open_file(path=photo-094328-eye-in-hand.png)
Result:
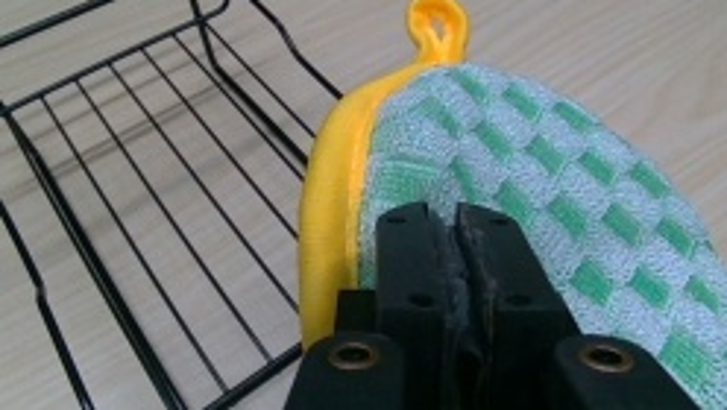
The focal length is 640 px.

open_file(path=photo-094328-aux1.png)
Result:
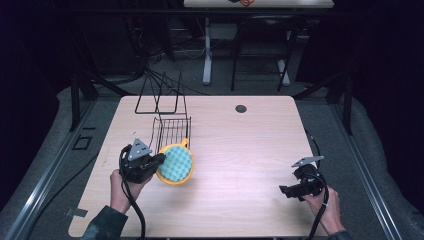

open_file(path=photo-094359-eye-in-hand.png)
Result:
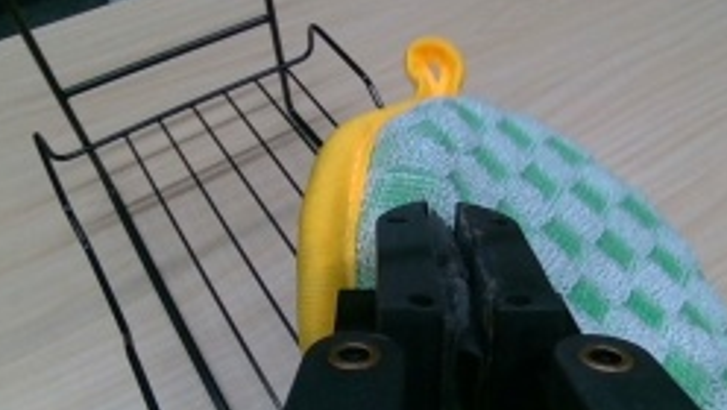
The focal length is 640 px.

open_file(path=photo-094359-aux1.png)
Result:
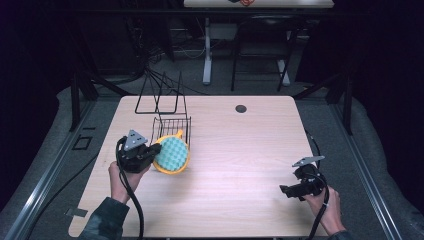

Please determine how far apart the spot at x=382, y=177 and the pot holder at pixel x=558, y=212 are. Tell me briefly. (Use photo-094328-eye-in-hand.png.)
Roughly 1.7 inches in a straight line.
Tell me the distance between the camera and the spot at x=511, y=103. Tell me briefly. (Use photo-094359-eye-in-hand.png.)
About 14.0 inches from the camera.
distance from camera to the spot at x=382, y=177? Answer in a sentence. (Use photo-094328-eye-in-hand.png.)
I'd estimate 5.2 inches.
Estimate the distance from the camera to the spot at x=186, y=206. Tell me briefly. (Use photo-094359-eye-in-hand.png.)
Somewhere near 12.7 inches.
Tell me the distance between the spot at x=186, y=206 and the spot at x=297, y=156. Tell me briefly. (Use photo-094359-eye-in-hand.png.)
Around 2.5 inches, point to point.
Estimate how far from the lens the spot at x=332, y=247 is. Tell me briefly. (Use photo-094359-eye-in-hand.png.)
About 4.9 inches from the camera.
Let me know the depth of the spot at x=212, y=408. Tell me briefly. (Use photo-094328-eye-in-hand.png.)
Maybe 7.8 inches.
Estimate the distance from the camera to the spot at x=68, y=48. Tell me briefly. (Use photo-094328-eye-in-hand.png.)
About 15.1 inches from the camera.
